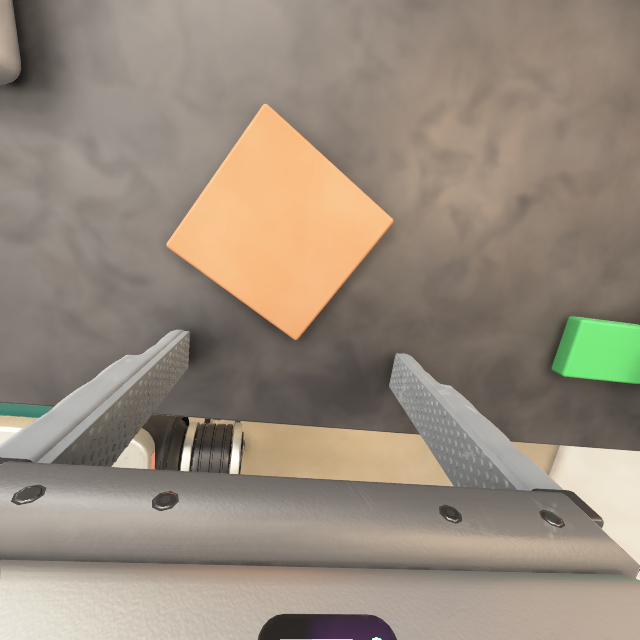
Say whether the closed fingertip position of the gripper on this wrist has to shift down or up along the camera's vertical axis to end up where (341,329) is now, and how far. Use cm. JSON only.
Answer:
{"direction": "up", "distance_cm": 1.9}

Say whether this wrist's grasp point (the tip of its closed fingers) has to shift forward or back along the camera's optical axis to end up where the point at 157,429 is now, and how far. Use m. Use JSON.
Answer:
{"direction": "forward", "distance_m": 0.237}

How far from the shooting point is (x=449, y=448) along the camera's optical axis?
0.136m

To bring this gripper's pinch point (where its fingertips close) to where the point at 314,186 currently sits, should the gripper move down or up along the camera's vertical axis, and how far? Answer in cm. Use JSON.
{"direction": "up", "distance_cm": 9.8}

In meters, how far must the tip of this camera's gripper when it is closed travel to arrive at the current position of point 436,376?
0.098

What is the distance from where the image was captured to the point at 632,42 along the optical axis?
7.04 inches

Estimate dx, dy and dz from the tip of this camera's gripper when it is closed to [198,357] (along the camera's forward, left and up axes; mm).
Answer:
(-1, 60, 2)

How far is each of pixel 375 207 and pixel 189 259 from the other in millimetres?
108

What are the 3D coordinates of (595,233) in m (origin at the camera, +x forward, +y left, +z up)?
(0.205, -0.174, 0.055)

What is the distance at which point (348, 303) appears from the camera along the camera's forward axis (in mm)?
204

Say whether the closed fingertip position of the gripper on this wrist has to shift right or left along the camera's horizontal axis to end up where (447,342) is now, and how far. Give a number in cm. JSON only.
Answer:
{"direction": "right", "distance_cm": 10.1}

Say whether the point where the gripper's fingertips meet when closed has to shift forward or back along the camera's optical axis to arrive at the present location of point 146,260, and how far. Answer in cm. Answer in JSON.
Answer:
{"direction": "back", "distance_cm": 1.9}

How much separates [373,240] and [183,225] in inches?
4.16

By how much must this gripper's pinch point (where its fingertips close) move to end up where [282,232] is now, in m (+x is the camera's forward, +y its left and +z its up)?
(-0.024, 0.005, 0.074)

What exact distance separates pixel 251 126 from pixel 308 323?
0.359 feet

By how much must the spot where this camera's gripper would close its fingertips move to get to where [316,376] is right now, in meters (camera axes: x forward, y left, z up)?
(0.009, -0.014, -0.012)

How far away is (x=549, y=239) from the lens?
0.669 feet

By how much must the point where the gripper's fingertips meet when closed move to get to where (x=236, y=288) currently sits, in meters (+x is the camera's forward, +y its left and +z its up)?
(-0.019, 0.032, 0.044)

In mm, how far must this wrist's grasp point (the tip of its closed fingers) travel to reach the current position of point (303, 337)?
15

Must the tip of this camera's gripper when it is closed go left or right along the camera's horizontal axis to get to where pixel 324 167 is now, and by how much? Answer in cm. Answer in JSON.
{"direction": "right", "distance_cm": 1.9}
